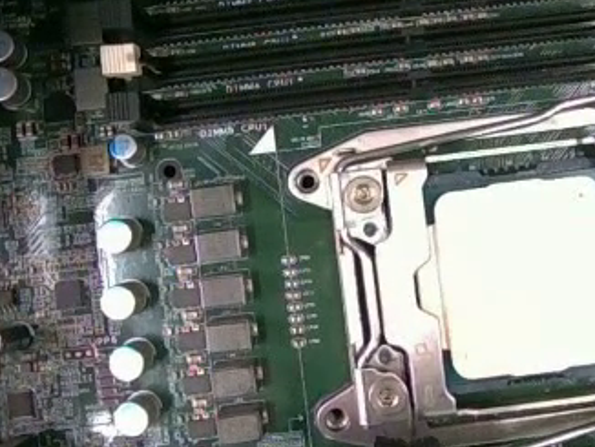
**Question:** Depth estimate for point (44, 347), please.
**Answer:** 7.0 in

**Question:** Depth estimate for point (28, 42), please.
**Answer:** 7.0 in

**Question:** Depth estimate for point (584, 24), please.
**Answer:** 6.4 in

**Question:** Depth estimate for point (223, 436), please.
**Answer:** 6.6 in

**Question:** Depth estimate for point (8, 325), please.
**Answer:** 7.0 in

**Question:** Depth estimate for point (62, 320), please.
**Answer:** 7.0 in

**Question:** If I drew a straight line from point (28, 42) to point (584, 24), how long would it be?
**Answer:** 5.3 in

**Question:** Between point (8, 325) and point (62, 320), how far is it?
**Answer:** 0.5 in

